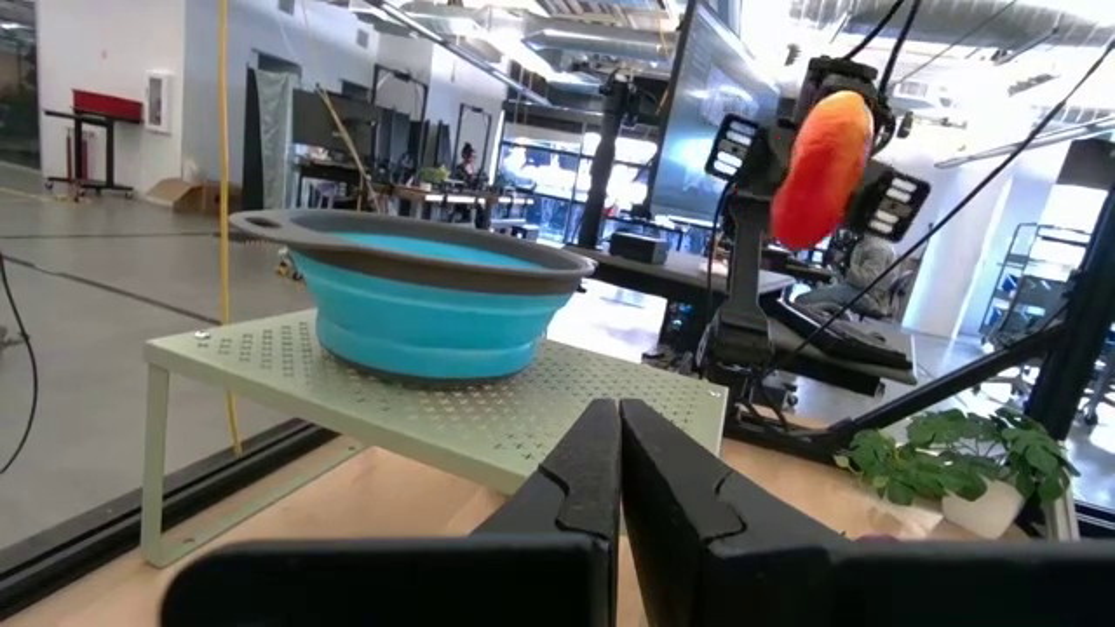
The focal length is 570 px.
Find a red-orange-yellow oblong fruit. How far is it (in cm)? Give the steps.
Pixel: (830, 154)
Opposite edges: (796, 247), (852, 92)
Apparent span = sqrt((852 - 796)**2 + (247 - 92)**2) = 165 px
Actual span ~ 11.9 cm
Depth = focal length * actual span / apparent span = 570 * 11.9 / 165 = 41.1 cm
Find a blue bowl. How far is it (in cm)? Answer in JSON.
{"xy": [439, 295], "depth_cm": 28.7}
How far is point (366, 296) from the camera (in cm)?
28.8
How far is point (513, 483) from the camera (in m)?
0.25
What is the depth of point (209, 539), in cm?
38.8
